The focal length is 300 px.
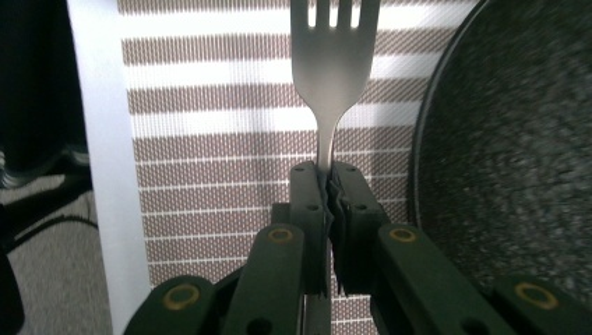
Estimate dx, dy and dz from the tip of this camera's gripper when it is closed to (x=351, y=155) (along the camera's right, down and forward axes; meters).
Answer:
(0.019, -0.012, 0.039)

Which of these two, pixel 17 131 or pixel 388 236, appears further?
pixel 17 131

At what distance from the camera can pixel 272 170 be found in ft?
0.492

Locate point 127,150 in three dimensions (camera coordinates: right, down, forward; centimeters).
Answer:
(-8.1, -0.8, 14.6)

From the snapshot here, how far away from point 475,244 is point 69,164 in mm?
305

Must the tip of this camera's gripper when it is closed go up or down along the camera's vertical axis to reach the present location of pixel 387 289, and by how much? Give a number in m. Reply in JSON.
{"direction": "down", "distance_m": 0.021}

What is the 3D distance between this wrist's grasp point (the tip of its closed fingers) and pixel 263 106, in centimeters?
5.4

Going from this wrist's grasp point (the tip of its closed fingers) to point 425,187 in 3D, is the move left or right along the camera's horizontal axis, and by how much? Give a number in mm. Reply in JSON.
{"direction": "right", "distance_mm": 49}

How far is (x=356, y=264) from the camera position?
7.7cm

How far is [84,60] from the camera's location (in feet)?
0.457

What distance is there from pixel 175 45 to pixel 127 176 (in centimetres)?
6.7

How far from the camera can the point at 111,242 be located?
0.152 metres

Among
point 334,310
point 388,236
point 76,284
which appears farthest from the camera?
point 76,284

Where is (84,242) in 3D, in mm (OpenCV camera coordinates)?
(-517, 184, 738)

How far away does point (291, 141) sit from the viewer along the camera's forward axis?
5.83 inches

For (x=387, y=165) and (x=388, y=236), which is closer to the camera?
(x=388, y=236)

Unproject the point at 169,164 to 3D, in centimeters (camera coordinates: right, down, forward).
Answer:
(-6.1, -0.2, 14.7)

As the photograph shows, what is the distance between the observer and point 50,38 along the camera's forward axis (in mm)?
193

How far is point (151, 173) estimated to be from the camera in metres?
0.148

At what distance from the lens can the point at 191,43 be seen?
140mm

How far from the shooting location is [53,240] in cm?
73.5

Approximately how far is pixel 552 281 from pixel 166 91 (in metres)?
0.212

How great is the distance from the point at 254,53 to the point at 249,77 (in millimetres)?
11

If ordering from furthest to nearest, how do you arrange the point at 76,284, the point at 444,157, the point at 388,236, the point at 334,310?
1. the point at 76,284
2. the point at 334,310
3. the point at 444,157
4. the point at 388,236

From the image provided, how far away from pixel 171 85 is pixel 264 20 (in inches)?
2.10

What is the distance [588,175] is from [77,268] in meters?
0.945

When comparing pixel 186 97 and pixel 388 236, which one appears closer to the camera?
pixel 388 236
